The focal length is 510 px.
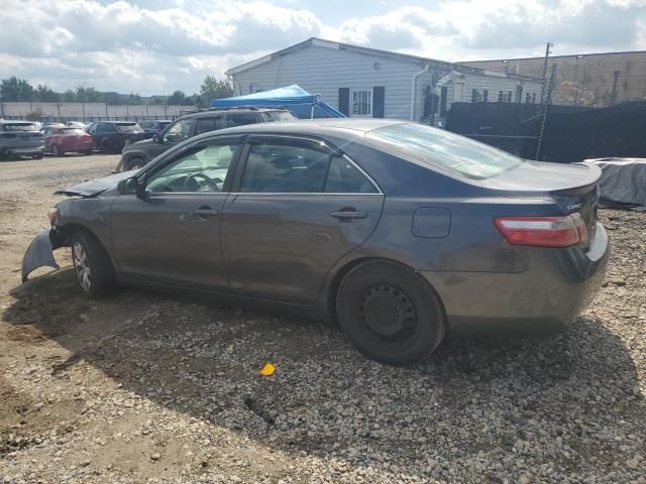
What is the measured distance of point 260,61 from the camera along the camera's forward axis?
75.8ft

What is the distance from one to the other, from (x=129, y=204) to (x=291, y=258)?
1.69m

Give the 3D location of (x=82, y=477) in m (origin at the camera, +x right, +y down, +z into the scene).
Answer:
(-1.20, 1.18, 2.52)

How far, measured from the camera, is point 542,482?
237cm

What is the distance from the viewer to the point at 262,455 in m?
2.64

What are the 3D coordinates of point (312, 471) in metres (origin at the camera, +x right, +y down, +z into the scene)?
(-0.05, 1.14, 2.51)

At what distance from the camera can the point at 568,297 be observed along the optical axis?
2.84m

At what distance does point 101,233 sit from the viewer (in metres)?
4.49

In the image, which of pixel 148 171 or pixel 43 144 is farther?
pixel 43 144

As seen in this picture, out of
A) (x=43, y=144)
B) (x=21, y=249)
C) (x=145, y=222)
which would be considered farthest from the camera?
(x=43, y=144)

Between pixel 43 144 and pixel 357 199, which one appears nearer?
pixel 357 199

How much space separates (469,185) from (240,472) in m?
2.02

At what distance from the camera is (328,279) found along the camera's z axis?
3.38 m

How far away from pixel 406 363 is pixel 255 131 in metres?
2.01

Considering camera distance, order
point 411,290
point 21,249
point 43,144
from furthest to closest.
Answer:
point 43,144 → point 21,249 → point 411,290

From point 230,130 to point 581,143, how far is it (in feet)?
33.7

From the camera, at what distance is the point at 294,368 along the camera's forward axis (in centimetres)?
342

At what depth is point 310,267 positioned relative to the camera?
3.43 m

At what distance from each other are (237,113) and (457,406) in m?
9.14

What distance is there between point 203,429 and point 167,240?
1722 mm

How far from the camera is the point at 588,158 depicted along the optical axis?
1141 centimetres

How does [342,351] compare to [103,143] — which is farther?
[103,143]

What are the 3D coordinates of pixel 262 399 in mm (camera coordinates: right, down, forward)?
(-370, 973, 3111)
